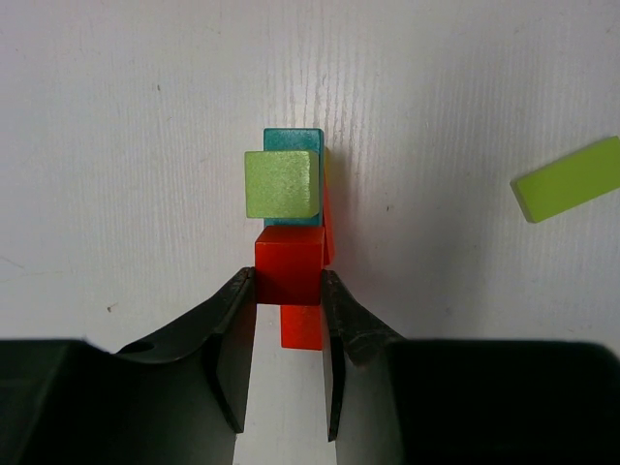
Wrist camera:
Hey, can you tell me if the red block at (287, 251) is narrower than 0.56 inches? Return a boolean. False
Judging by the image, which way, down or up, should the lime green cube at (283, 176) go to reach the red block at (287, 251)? Down
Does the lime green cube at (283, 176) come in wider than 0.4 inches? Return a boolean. True
